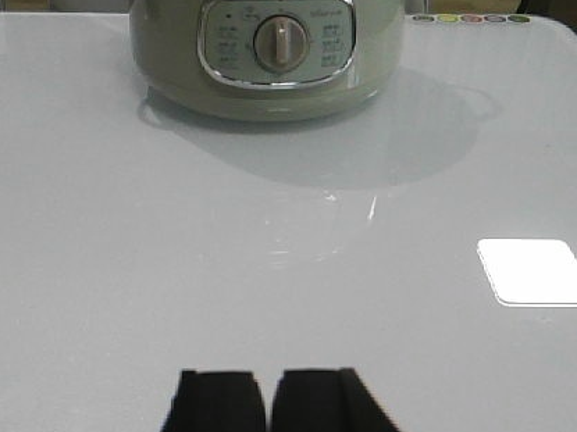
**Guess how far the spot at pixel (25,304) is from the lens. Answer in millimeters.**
That's 400 mm.

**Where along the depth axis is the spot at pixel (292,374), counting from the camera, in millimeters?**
That's 118 mm.

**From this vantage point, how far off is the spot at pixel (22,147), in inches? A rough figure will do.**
It's about 22 in away.

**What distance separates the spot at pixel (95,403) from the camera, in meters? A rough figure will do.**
Estimated at 0.34 m.

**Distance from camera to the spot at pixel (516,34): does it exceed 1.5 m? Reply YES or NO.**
NO

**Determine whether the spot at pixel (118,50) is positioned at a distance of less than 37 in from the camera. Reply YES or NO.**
YES

